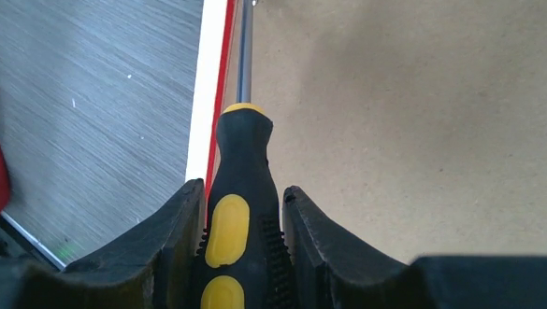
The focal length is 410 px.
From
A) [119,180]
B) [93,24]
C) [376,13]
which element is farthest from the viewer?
[119,180]

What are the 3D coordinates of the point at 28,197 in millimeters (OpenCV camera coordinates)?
(-241, 42, 384)

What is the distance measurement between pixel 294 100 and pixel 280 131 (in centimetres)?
2.0

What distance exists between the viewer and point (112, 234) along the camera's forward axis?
1.116 ft

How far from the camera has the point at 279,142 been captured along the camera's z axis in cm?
23.8

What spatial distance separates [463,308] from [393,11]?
182mm

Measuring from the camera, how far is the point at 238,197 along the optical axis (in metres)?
0.123

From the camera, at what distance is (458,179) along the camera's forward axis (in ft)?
0.653

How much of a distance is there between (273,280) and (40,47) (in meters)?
0.310

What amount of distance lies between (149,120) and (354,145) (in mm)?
151

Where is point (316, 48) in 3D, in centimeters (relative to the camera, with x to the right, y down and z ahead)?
(2.2, -5.6, 21.2)

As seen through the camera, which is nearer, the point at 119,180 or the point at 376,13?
the point at 376,13

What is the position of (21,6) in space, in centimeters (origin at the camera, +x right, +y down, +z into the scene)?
(-20.6, -12.2, 31.5)

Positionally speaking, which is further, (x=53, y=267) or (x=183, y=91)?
(x=53, y=267)

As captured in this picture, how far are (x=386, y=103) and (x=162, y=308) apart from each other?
15.7 centimetres

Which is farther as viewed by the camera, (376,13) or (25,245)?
(25,245)

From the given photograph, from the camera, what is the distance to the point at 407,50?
0.193m

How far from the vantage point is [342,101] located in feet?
0.701

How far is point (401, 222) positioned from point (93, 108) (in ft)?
0.782

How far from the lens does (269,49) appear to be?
8.90 inches

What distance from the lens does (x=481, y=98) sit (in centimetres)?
18.5

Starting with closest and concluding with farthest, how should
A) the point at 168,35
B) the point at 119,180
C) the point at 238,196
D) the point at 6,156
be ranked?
the point at 238,196 → the point at 168,35 → the point at 119,180 → the point at 6,156

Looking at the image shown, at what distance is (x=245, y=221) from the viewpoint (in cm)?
11.6
